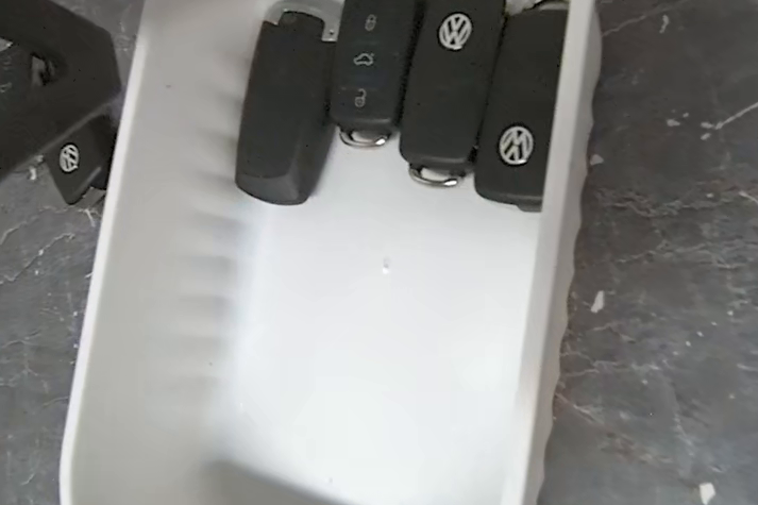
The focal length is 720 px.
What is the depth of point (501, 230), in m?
0.25
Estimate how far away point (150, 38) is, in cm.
25.8
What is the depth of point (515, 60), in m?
0.24
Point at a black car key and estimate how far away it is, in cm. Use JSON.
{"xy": [284, 121], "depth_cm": 28.0}
